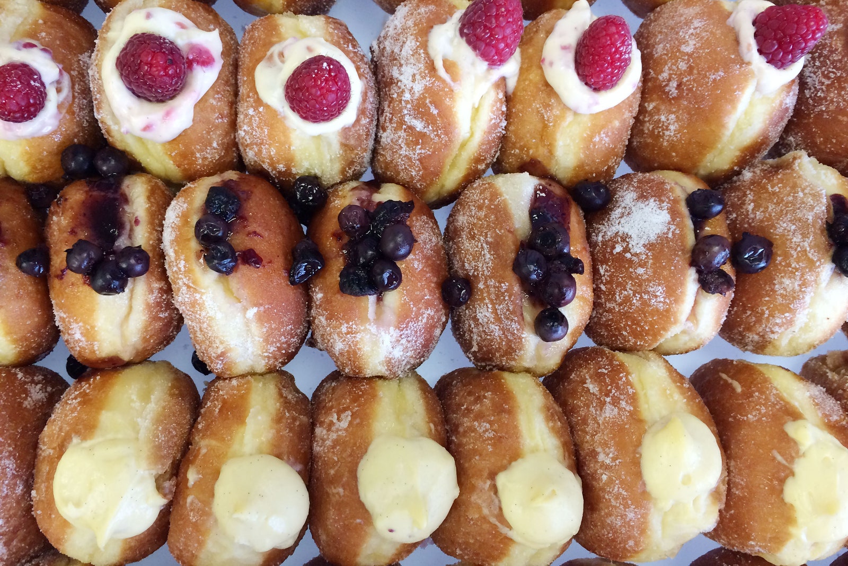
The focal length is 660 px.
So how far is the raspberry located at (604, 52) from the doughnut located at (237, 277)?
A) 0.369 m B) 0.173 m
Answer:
B
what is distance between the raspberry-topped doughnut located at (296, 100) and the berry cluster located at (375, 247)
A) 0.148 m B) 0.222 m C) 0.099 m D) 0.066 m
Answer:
D
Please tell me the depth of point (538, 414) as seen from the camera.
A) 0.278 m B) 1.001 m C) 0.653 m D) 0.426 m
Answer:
A
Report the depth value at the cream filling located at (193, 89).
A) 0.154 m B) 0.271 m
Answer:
B
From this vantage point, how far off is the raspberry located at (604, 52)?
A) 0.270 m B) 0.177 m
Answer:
A
